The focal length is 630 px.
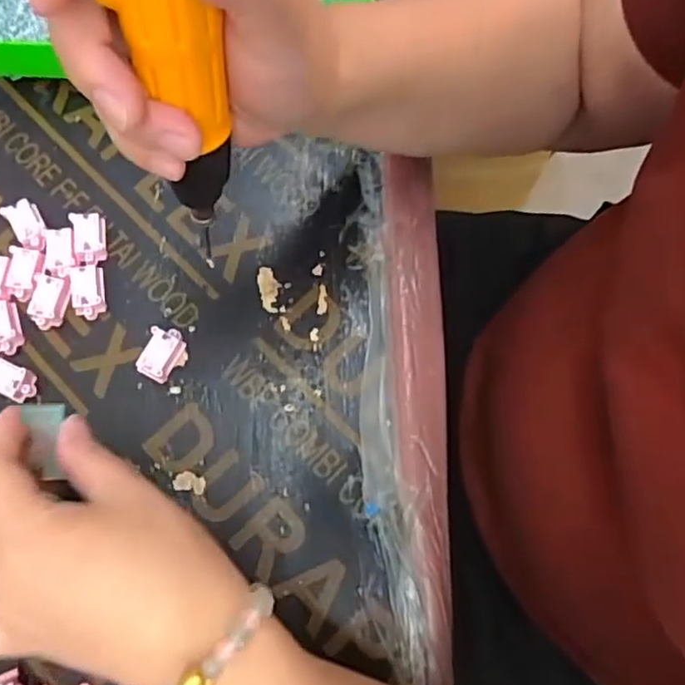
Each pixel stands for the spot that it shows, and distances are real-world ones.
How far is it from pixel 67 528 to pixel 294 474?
0.136 m

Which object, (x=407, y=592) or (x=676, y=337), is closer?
(x=676, y=337)

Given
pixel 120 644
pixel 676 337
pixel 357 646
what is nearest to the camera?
pixel 120 644

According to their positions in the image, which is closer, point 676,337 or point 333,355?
point 676,337

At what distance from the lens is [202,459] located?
1.110ft

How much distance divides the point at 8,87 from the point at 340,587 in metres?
0.367

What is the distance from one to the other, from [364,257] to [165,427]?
0.495 ft

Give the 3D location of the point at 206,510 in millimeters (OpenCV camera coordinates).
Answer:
(-73, 90, 330)

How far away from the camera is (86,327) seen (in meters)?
0.355

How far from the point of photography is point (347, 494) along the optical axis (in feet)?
1.105

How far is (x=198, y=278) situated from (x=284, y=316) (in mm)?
56

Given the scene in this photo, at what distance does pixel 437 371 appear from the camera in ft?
1.130

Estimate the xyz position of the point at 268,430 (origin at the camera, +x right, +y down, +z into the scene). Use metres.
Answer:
(-0.042, 0.049, 0.344)

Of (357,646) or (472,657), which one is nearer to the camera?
(357,646)

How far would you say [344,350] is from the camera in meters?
0.358

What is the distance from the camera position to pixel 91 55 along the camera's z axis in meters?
0.190

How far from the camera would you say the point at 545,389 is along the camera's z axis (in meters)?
0.388

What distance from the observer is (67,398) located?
1.119ft

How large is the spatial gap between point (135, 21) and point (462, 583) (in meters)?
0.412

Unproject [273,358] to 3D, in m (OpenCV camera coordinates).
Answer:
(-0.040, 0.009, 0.355)

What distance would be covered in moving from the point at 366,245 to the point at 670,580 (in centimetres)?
22.3

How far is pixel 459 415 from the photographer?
466 millimetres

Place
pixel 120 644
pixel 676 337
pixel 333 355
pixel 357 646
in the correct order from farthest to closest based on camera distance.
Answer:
pixel 333 355
pixel 357 646
pixel 676 337
pixel 120 644
